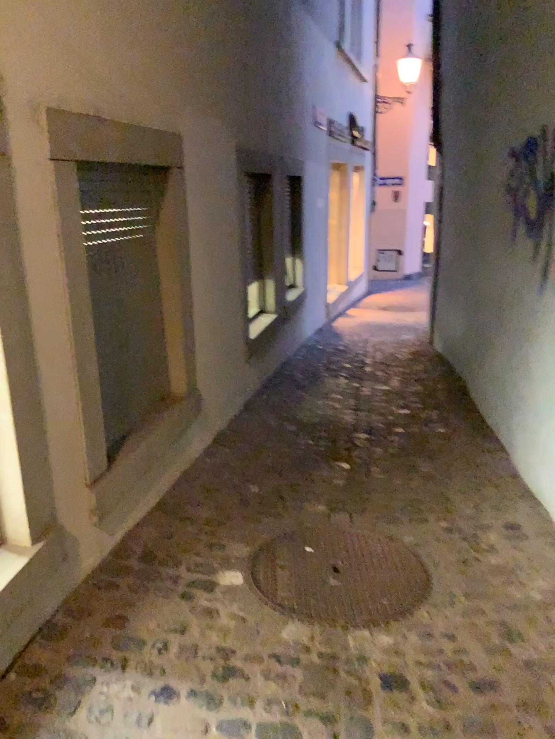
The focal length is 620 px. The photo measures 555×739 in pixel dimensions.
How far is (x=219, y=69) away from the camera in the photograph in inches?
142

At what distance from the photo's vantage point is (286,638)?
2.00 m

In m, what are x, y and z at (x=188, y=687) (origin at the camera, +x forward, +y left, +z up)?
(1.77, 0.25, -0.94)

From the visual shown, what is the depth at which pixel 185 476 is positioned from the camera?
3203 millimetres

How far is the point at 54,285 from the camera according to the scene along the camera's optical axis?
1976mm

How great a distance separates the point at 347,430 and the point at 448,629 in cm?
203

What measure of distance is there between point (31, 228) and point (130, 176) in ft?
3.30

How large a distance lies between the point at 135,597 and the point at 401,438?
2.12 meters

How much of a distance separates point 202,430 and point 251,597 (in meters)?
1.51

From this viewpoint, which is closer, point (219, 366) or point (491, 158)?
point (219, 366)

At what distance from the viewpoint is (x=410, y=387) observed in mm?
4996

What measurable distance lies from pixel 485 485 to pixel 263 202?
9.12ft

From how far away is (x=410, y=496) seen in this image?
304 cm

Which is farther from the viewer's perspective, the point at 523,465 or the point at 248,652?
the point at 523,465

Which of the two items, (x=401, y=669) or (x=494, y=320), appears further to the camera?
(x=494, y=320)

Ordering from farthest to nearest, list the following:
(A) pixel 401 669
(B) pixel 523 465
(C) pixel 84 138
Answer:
(B) pixel 523 465 → (C) pixel 84 138 → (A) pixel 401 669

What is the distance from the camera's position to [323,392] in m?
4.88

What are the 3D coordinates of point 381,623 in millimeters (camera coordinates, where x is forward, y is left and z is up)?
(2078, -356, -887)

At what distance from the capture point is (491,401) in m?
3.93

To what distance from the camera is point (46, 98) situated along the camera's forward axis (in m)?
1.88

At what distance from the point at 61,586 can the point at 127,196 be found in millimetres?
1622

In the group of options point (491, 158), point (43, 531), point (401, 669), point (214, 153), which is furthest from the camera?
point (491, 158)

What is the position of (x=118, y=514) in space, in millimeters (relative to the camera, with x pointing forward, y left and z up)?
(2498, 641, -620)
